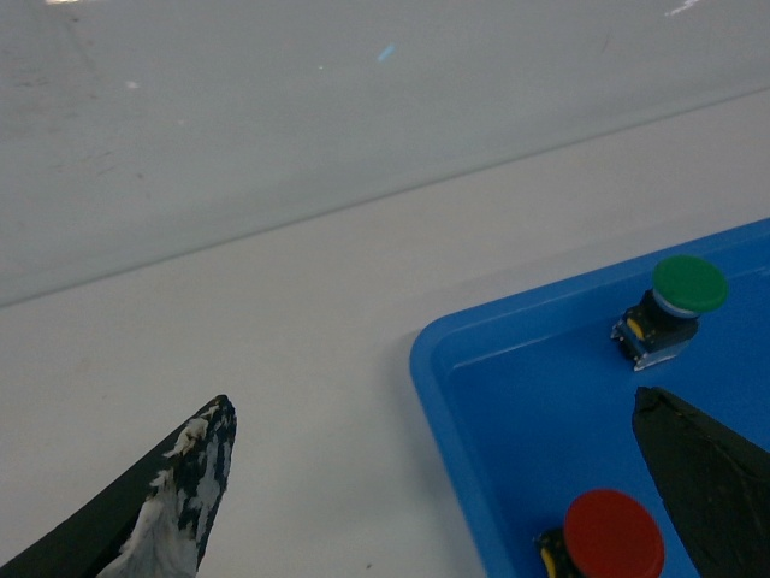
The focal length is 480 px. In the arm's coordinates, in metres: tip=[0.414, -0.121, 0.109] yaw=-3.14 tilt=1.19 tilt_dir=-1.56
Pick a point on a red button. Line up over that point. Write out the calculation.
Red button: at (614, 538)
Going straight down, the gripper lands at: (434, 567)
Error right in the picture ≈ 0.072 m
Error up in the picture ≈ -0.003 m
Picture right, in the arm's axes = (cos(yaw), sin(yaw)) = (cos(-3.14), sin(-3.14)) = (-1.000, -0.002)
Picture up, in the arm's axes = (-sin(yaw), cos(yaw)) = (0.002, -1.000)
Move = error right × picture right + error up × picture up = 0.072 × (-1.000, -0.002) + (-0.003) × (0.002, -1.000) = (-0.072, 0.003) m
New position = tip + move = (0.414, -0.121) + (-0.072, 0.003) = (0.342, -0.118) m
Length of the move = √((-0.072)² + 0.003²) = 0.072 m
Lined up already (within 0.02 m)? 0.072 ≥ 0.02, so no
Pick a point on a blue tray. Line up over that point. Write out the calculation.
Blue tray: at (525, 384)
Going straight down, the gripper lands at: (434, 567)
Error right in the picture ≈ 0.064 m
Error up in the picture ≈ 0.103 m
Picture right, in the arm's axes = (cos(yaw), sin(yaw)) = (cos(-3.14), sin(-3.14)) = (-1.000, -0.002)
Picture up, in the arm's axes = (-sin(yaw), cos(yaw)) = (0.002, -1.000)
Move = error right × picture right + error up × picture up = 0.064 × (-1.000, -0.002) + 0.103 × (0.002, -1.000) = (-0.064, -0.103) m
New position = tip + move = (0.414, -0.121) + (-0.064, -0.103) = (0.350, -0.224) m
Length of the move = √((-0.064)² + (-0.103)²) = 0.121 m
Lined up already (within 0.02 m)? 0.121 ≥ 0.02, so no
